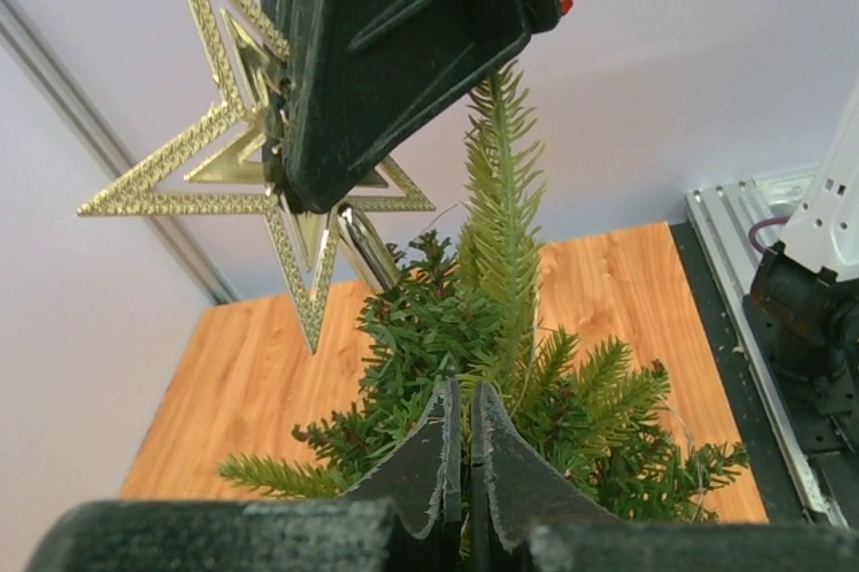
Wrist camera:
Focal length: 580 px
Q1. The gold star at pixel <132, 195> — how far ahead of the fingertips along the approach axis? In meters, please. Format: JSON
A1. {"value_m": 0.005}

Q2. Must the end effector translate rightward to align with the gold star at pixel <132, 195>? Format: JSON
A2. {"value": false}

